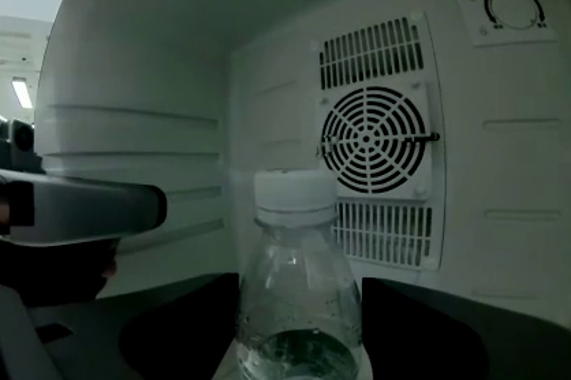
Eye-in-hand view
[request] What's the grasp width for the fan grille @ (x=370, y=144)? Write numbers in words.
[reply] Seventy-two millimetres.
